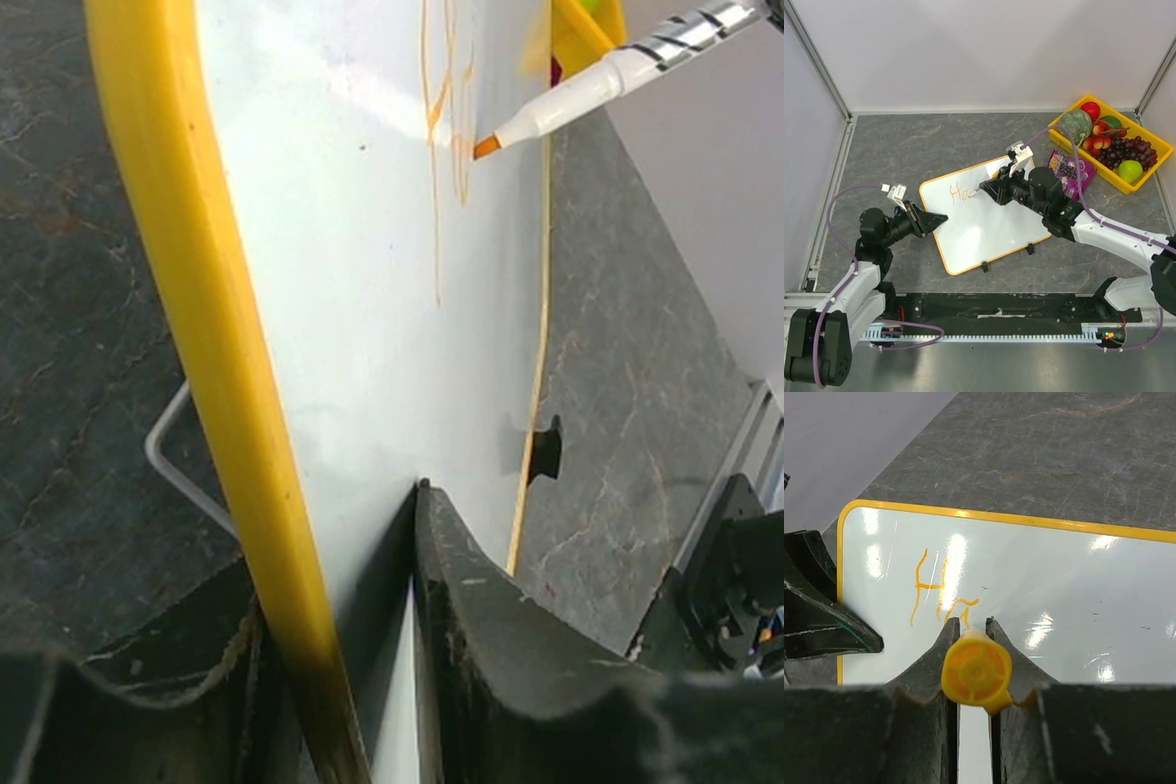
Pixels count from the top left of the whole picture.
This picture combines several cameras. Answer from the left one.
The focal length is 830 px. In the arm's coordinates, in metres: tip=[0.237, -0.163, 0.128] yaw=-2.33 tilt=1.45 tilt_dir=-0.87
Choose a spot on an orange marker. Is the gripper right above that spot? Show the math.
Orange marker: at (606, 78)
Spot straight below the gripper: (356, 510)
Error right in the image ≈ 0.029 m
Error up in the image ≈ 0.095 m
Image right, in the arm's axes = (cos(yaw), sin(yaw)) = (cos(-2.33), sin(-2.33)) = (-0.688, -0.725)
Image up, in the arm's axes = (-sin(yaw), cos(yaw)) = (0.725, -0.688)
Move = error right × image right + error up × image up = 0.029 × (-0.688, -0.725) + 0.095 × (0.725, -0.688) = (0.049, -0.086) m
Goal = tip + move = (0.237, -0.163) + (0.049, -0.086) = (0.286, -0.249) m
Distance to move = √(0.049² + (-0.086)²) = 0.099 m
Lined up (within 0.02 m)? 0.099 ≥ 0.02, so no
